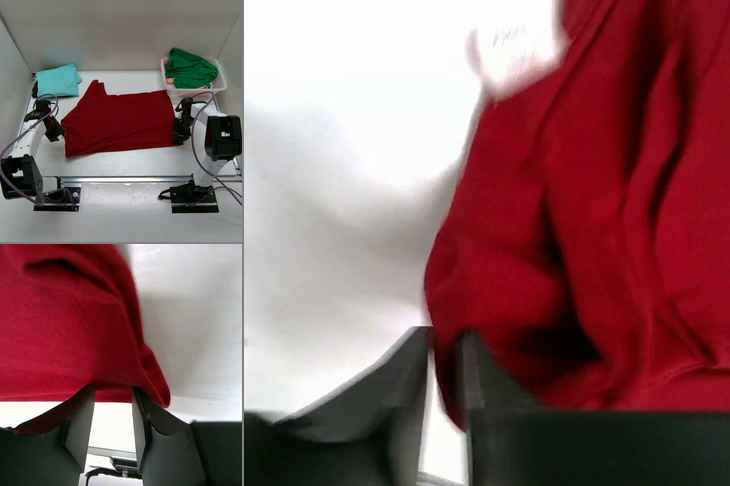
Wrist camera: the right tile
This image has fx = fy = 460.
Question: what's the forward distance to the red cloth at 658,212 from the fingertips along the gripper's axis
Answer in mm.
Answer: The red cloth at 658,212 is 65 mm ahead.

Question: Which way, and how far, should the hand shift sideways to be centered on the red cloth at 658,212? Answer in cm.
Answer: Should be 8.7 cm to the right.

